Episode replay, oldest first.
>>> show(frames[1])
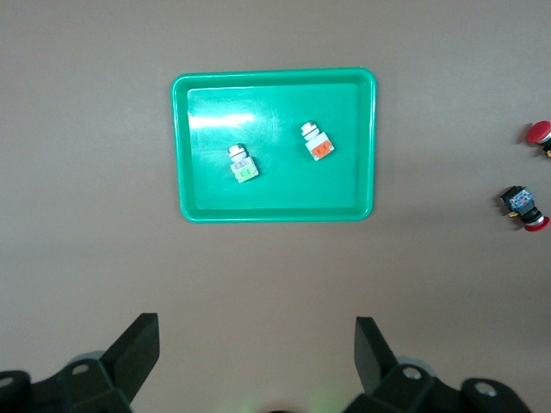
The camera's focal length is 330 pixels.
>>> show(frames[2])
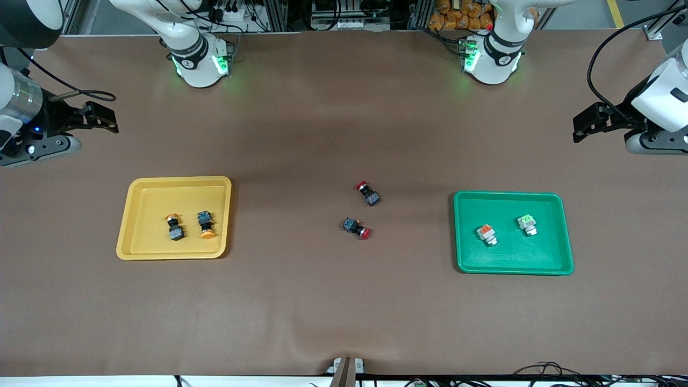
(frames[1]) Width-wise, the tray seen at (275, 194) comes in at thirteen inches.
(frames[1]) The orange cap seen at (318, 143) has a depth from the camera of twenty-two inches.
